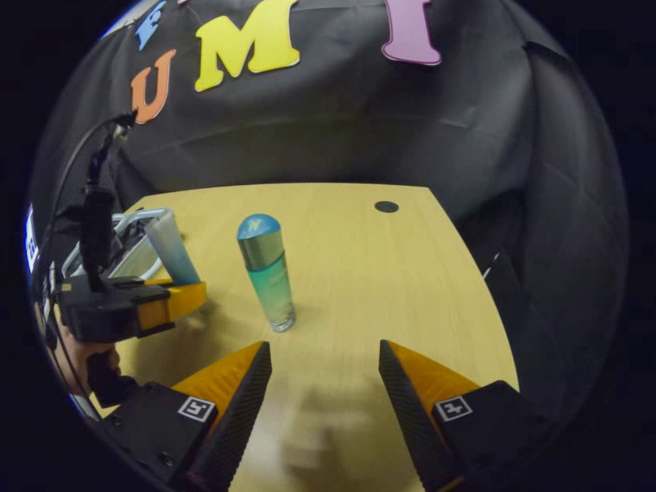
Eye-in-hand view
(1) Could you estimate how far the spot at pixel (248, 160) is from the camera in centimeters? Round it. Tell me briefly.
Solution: Estimated at 75 centimeters.
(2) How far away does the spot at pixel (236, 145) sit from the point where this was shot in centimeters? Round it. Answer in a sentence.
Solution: The depth is 72 centimeters.
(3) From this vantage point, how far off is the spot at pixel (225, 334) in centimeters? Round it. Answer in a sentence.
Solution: The camera is 31 centimeters from the spot at pixel (225, 334).
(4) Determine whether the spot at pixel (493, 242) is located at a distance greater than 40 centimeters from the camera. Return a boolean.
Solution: True
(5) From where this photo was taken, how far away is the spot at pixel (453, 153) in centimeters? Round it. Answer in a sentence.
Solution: I'd say 63 centimeters.
